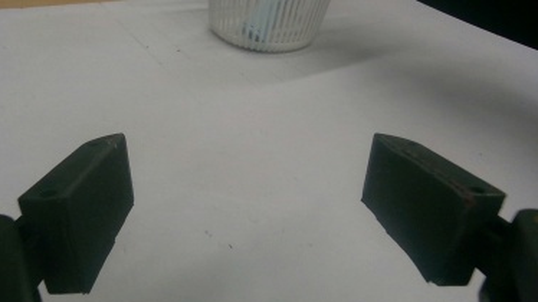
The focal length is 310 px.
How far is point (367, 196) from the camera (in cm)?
10.1
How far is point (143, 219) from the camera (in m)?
0.167
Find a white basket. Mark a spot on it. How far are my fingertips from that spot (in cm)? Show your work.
Where the fingertips would meet: pixel (247, 159), depth ≈ 10.8 cm
White basket: pixel (265, 25), depth ≈ 30.2 cm
Forward = object depth - fingertip depth = 30.2 - 10.8 = 19.4 cm
Right of the fingertips ≈ 2.6 cm
Down from the fingertips ≈ -13.9 cm
Straight-line distance = √(forward² + right² + down²) = √(19.4² + 2.6² + (-13.9)²) = 24.0 cm
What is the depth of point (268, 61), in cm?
31.8
